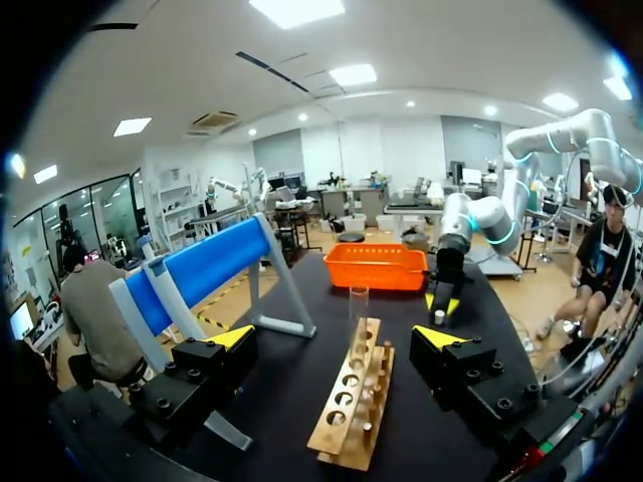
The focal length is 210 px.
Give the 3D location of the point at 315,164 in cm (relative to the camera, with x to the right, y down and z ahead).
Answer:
(-43.6, -235.1, 541.4)

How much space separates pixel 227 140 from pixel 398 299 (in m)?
5.887

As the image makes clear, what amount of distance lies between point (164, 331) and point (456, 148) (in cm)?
630.2

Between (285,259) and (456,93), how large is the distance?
392.1 centimetres

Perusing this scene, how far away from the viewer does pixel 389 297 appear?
1.808 ft

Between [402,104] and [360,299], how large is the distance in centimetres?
471.6

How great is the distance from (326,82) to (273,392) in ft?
11.972

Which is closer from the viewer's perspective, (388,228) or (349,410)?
(349,410)

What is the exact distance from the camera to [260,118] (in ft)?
11.796

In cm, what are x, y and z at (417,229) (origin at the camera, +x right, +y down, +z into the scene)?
(114.9, -29.5, 271.4)

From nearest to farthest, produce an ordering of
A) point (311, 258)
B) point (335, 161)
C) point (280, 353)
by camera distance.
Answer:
point (280, 353), point (311, 258), point (335, 161)

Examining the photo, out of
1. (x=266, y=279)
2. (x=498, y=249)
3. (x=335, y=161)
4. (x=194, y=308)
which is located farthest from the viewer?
(x=335, y=161)

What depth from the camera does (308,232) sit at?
4.113 meters

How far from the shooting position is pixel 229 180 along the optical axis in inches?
199.79

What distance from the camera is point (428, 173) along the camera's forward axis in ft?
15.074

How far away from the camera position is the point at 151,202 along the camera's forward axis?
10.534 feet

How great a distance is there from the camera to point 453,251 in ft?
1.376

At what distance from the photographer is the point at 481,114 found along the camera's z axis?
3.267 meters

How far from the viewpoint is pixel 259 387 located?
1.033 ft

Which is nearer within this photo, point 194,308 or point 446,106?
point 194,308

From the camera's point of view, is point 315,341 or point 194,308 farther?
point 194,308

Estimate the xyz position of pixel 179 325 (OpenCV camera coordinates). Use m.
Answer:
(-0.161, 0.079, 0.172)

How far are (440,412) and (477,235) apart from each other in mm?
3766
